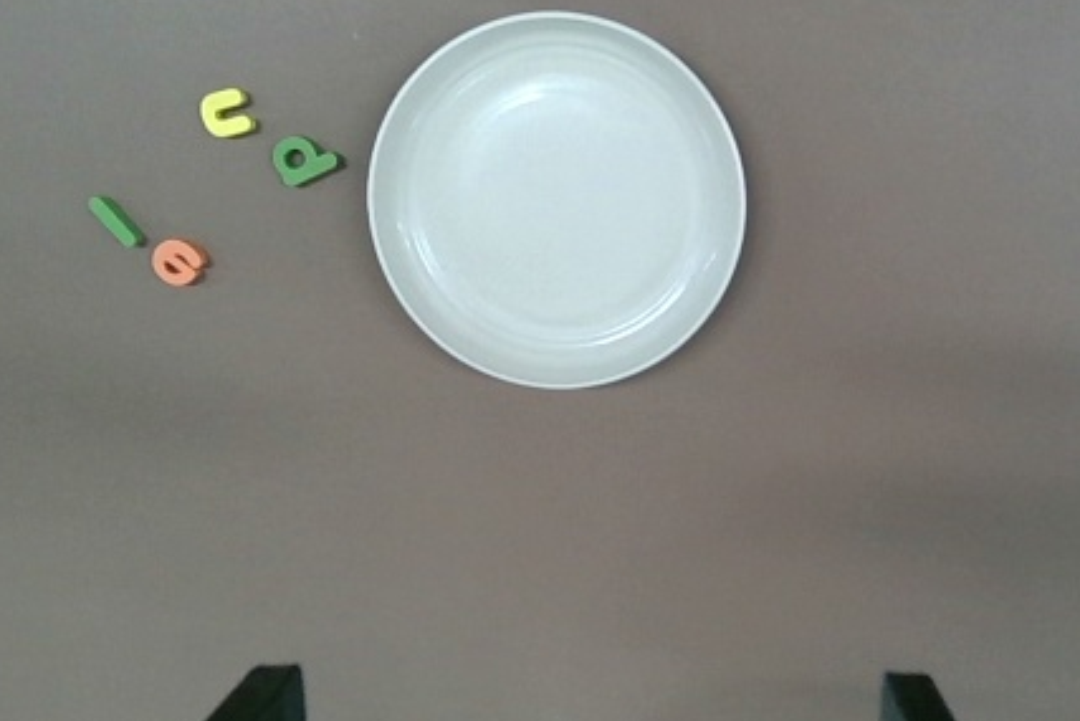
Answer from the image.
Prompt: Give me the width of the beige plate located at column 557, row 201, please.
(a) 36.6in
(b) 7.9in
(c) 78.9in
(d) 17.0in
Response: (b) 7.9in

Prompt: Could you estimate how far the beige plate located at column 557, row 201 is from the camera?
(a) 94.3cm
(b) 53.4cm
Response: (b) 53.4cm

